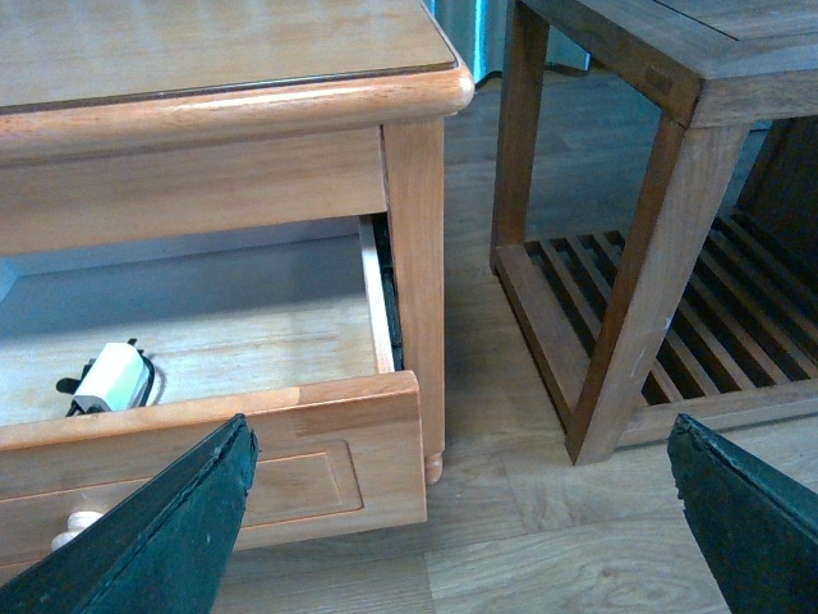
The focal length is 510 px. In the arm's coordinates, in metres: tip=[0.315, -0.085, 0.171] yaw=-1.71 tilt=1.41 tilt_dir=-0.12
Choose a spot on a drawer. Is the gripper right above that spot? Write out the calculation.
Drawer: at (321, 449)
Going straight down, the gripper lands: below the image
Error right in the image ≈ -0.062 m
Error up in the image ≈ 0.092 m
Image right, in the arm's axes = (cos(yaw), sin(yaw)) = (cos(-1.71), sin(-1.71)) = (-0.139, -0.990)
Image up, in the arm's axes = (-sin(yaw), cos(yaw)) = (0.990, -0.139)
Move = error right × image right + error up × image up = -0.062 × (-0.139, -0.990) + 0.092 × (0.990, -0.139) = (0.100, 0.049) m
New position = tip + move = (0.315, -0.085) + (0.100, 0.049) = (0.415, -0.036) m
Distance to move = √(0.100² + 0.049²) = 0.111 m
Lined up (within 0.02 m)? 0.111 ≥ 0.02, so no
